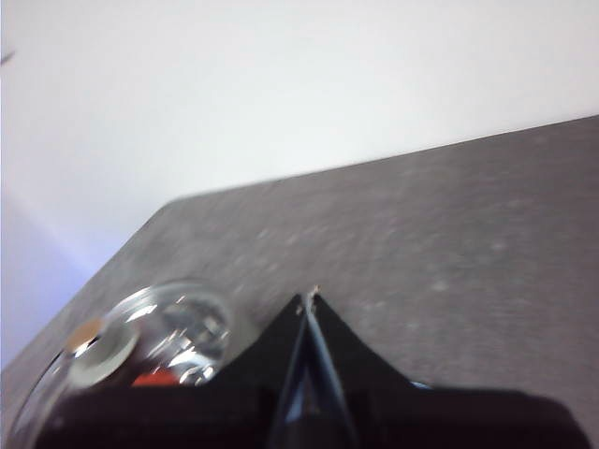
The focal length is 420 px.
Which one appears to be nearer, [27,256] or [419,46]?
[419,46]

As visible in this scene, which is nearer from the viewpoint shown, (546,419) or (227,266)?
(546,419)

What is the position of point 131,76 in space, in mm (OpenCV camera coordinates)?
(-373, -313, 902)

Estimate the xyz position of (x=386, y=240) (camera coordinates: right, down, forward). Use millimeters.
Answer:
(115, 26, 610)

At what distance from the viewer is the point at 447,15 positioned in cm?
62.6

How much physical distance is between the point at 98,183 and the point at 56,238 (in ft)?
1.354

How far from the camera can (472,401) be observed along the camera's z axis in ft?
0.183

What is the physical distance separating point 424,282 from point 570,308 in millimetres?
154

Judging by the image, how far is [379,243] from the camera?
0.613m

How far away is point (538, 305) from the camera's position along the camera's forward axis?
42.8 centimetres

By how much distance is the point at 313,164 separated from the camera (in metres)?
0.893

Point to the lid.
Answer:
(141, 347)

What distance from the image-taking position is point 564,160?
0.583 metres

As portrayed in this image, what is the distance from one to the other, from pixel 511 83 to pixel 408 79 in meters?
0.157

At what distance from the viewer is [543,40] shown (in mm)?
603

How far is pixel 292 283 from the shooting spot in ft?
2.051

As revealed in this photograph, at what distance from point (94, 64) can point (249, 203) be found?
44.8 centimetres

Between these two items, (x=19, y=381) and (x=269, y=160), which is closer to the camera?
(x=19, y=381)
